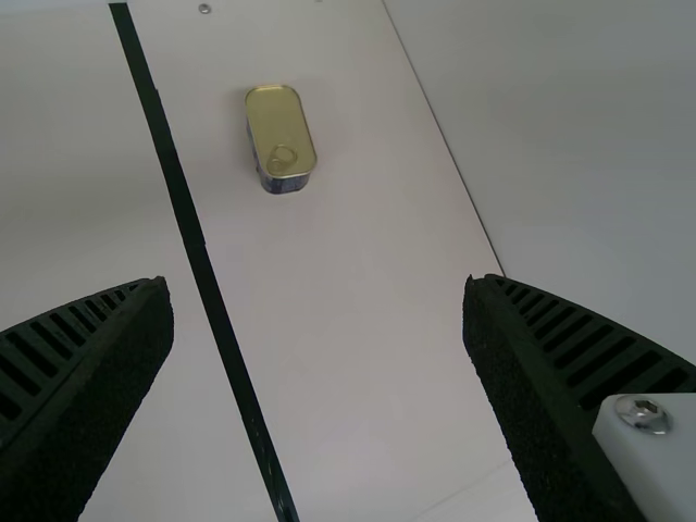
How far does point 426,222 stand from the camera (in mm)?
483

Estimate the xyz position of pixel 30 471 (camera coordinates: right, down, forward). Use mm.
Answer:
(-46, 30, 61)

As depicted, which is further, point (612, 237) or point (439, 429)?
point (439, 429)

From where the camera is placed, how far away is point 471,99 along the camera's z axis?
463mm

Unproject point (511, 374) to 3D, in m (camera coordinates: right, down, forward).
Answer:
(0.032, 0.023, 0.084)

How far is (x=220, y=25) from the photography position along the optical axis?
0.49 m

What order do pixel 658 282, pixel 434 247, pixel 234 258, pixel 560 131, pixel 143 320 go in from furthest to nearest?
1. pixel 434 247
2. pixel 234 258
3. pixel 560 131
4. pixel 658 282
5. pixel 143 320

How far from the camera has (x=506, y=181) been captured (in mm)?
452

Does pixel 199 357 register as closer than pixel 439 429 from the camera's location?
Yes

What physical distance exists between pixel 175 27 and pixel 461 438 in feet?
1.76

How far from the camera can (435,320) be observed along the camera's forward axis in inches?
17.87

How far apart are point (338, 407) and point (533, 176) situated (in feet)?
0.96

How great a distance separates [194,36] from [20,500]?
0.52 metres

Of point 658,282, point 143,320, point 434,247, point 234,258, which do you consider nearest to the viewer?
point 143,320

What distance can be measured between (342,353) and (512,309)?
339mm

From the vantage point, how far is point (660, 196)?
0.32m

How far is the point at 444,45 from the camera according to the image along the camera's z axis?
0.47 metres

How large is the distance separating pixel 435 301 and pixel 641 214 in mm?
203

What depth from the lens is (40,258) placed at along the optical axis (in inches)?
14.97

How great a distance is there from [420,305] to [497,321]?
367mm

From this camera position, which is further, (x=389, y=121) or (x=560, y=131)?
(x=389, y=121)

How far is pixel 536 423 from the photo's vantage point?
0.238ft

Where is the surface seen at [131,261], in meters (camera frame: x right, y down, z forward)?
(-0.204, 0.001, 0.398)
